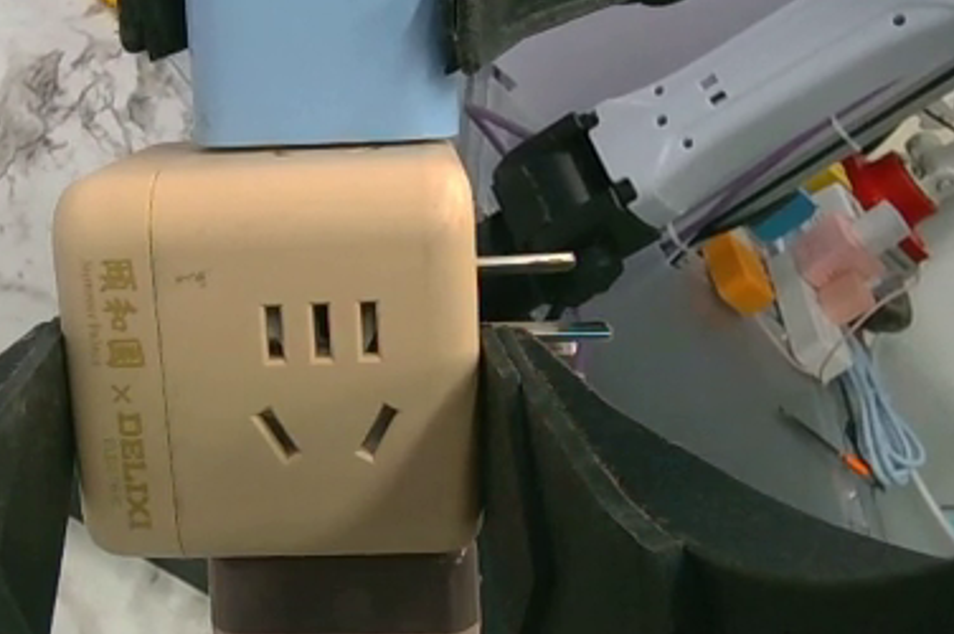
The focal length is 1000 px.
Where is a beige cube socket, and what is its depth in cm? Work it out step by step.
Location: (270, 305)
Edge pixels: (69, 353), (477, 346)
Apparent span = √((477 - 69)² + (353 - 346)²) = 408 px
Physical span ≈ 5.5 cm
Distance = focal length · physical span / apparent span = 1000 · 5.5 / 408 = 13.5 cm
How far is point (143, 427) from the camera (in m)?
0.133
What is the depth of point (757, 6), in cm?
78.1
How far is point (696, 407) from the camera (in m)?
0.781
